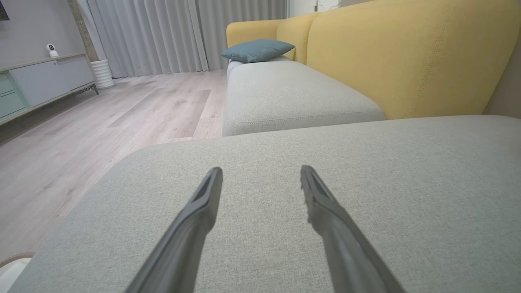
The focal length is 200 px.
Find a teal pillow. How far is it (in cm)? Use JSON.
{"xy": [259, 50], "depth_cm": 158.9}
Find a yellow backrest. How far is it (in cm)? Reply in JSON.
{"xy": [418, 52], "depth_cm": 56.8}
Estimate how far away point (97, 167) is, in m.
1.05
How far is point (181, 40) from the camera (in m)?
3.24
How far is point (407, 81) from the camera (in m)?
0.62
